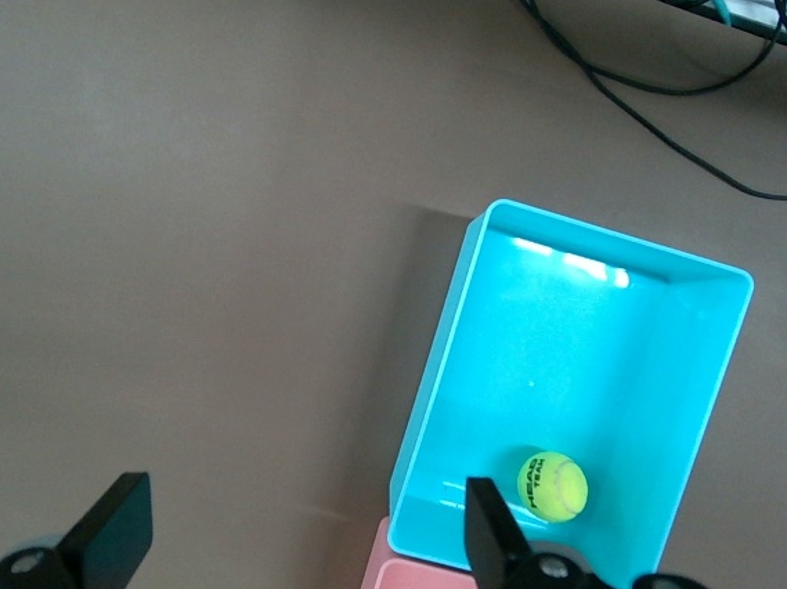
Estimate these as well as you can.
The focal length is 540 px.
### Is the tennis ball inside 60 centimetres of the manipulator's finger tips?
yes

